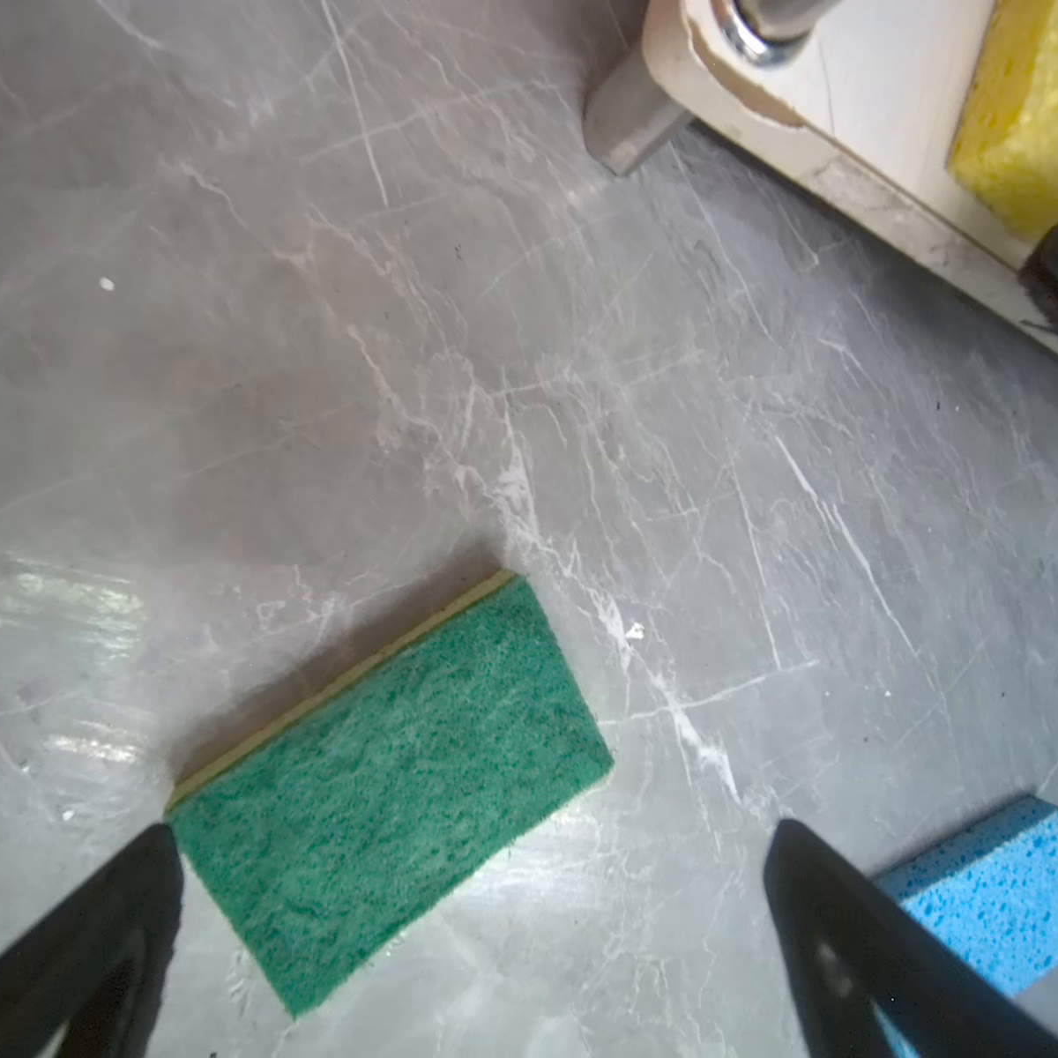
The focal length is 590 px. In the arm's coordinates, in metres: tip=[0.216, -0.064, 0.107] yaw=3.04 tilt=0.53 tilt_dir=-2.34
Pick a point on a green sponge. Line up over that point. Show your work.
Green sponge: pixel (391, 787)
Spot straight below the gripper: (384, 696)
Error right in the picture ≈ 0.002 m
Error up in the picture ≈ -0.025 m
Picture right, in the arm's axes = (cos(yaw), sin(yaw)) = (cos(3.04), sin(3.04)) = (-0.995, 0.101)
Picture up, in the arm's axes = (-sin(yaw), cos(yaw)) = (-0.101, -0.995)
Move = error right × picture right + error up × picture up = 0.002 × (-0.995, 0.101) + (-0.025) × (-0.101, -0.995) = (0.001, 0.025) m
Goal = tip + move = (0.216, -0.064) + (0.001, 0.025) = (0.217, -0.039) m
Length of the move = √(0.001² + 0.025²) = 0.025 m
Lined up before the move (within 0.02 m)? 0.025 ≥ 0.02, so no
